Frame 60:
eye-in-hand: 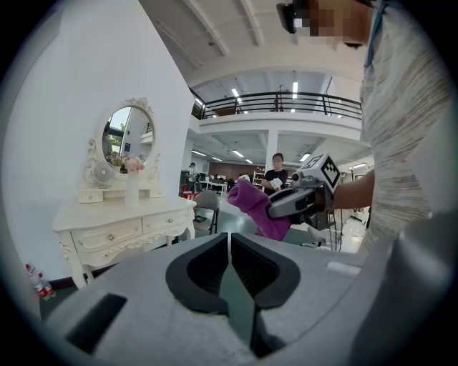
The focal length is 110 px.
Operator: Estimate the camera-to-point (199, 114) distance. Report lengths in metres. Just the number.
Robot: 3.5
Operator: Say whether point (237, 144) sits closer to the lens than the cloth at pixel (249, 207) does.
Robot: No.
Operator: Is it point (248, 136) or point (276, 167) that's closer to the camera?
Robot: point (276, 167)
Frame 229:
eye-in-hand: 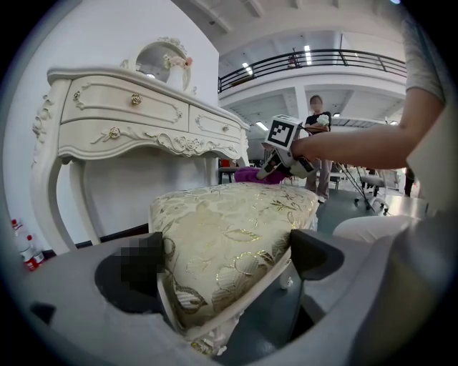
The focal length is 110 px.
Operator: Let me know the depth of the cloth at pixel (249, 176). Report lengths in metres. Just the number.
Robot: 0.3
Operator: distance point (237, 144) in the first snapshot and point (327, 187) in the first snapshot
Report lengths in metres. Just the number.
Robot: 4.6
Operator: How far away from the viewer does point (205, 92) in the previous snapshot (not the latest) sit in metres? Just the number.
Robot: 3.4
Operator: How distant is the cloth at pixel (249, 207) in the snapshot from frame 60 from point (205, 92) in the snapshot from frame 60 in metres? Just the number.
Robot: 4.8
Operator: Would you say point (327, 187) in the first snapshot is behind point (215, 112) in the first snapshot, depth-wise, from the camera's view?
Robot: No.
